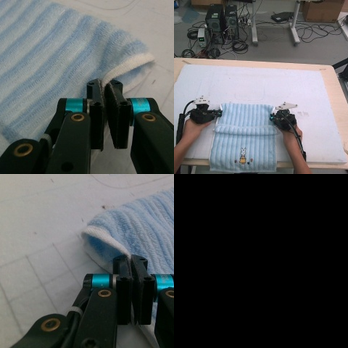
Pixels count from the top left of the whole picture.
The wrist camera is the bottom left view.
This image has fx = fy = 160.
Give the depth of the surface at (142, 298) relative to the camera. (Unit: centimeters) Number only.
7.2
depth of the surface at (55, 217)
(Unit: centimeters) Number only.
13.6
Guess how far the surface at (103, 292) is from the lens. (Unit: centimeters) Number only.
7.1
For the surface at (36, 217) and the surface at (88, 293), which is farther from the camera?
surface at (36, 217)
Ranking the surface at (127, 267) and the surface at (32, 225) by distance from the camera, which comes out farther?
surface at (32, 225)
what's the real distance the surface at (32, 225) to the surface at (36, 217)
(Unit: centimeters) Number only.
0.9
